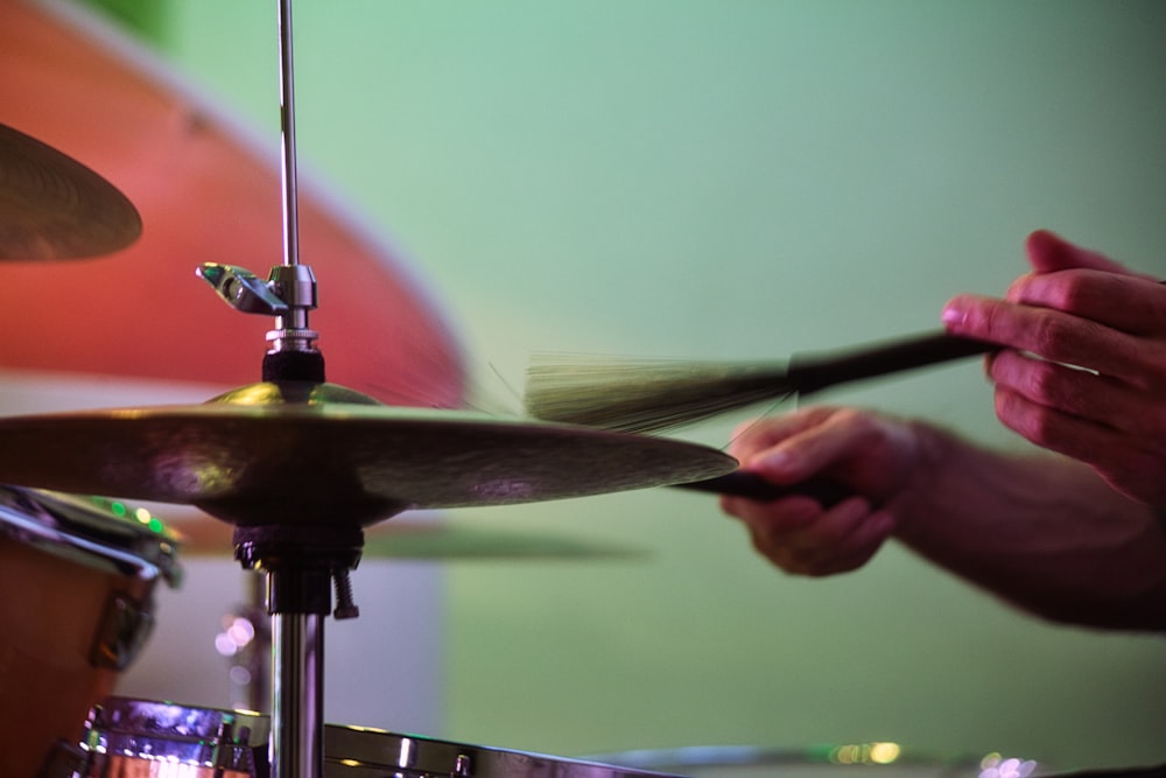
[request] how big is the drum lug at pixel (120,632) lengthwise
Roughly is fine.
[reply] 4 cm
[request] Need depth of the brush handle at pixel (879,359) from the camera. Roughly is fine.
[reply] 101 cm
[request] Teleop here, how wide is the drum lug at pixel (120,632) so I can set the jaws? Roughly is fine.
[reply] 3 cm
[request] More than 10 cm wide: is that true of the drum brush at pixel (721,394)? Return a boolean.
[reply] False
